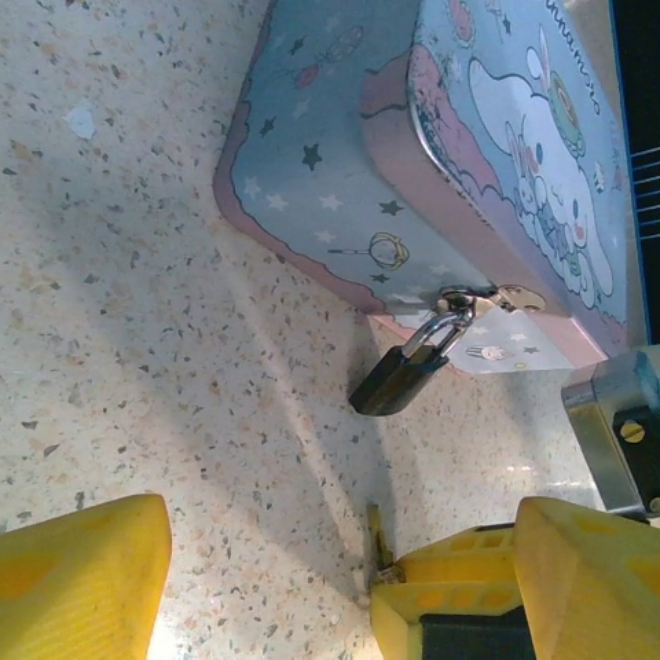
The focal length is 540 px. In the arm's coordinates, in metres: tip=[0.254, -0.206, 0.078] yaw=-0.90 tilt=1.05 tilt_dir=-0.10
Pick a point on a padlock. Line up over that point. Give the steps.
Padlock: pixel (407, 367)
Going straight down, the gripper lands at: (134, 495)
Gap right in the picture: about 0.084 m
Gap up in the picture: about 0.039 m
Picture right, in the arm's axes = (cos(yaw), sin(yaw)) = (cos(-0.90), sin(-0.90)) = (0.622, -0.783)
Picture up, in the arm's axes = (-sin(yaw), cos(yaw)) = (0.783, 0.622)
Move = gap right * picture right + gap up * picture up = 0.084 * (0.622, -0.783) + 0.039 * (0.783, 0.622) = (0.083, -0.042) m
Goal = tip + move = (0.254, -0.206) + (0.083, -0.042) = (0.337, -0.248) m
Distance to move = sqrt(0.083^2 + (-0.042)^2) = 0.093 m
Lined up before moving (within 0.02 m)? 0.093 >= 0.02, so no
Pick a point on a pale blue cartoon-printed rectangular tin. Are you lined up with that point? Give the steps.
Pale blue cartoon-printed rectangular tin: pixel (420, 147)
Going straight down, the gripper lands at: (134, 495)
Gap right in the picture: about 0.020 m
Gap up in the picture: about 0.078 m
Picture right, in the arm's axes = (cos(yaw), sin(yaw)) = (cos(-0.90), sin(-0.90)) = (0.622, -0.783)
Picture up, in the arm's axes = (-sin(yaw), cos(yaw)) = (0.783, 0.622)
Move = gap right * picture right + gap up * picture up = 0.020 * (0.622, -0.783) + 0.078 * (0.783, 0.622) = (0.074, 0.033) m
Goal = tip + move = (0.254, -0.206) + (0.074, 0.033) = (0.328, -0.173) m
Distance to move = sqrt(0.074^2 + 0.033^2) = 0.081 m
Lined up (within 0.02 m)? 0.081 >= 0.02, so no
